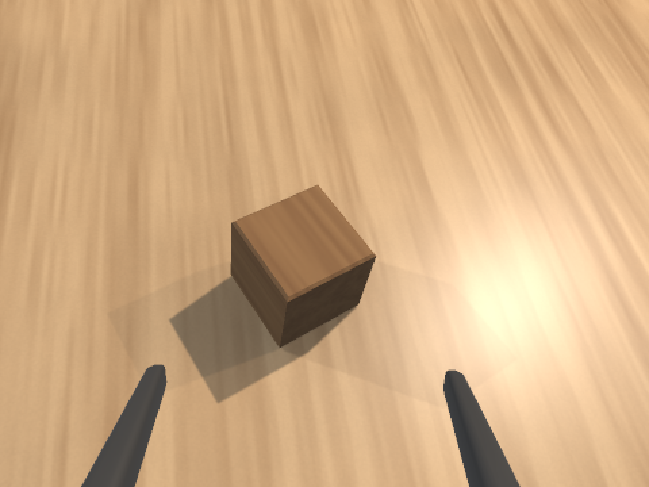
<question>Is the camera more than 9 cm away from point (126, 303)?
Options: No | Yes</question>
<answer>Yes</answer>
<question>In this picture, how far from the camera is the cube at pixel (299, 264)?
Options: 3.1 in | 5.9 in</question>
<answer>5.9 in</answer>
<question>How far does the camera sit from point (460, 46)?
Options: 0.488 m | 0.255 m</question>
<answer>0.255 m</answer>
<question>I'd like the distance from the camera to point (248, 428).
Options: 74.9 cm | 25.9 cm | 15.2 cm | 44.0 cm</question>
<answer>15.2 cm</answer>
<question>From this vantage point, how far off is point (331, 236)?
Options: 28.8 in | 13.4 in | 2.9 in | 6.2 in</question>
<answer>6.2 in</answer>
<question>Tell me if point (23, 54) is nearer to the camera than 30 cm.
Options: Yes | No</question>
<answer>Yes</answer>
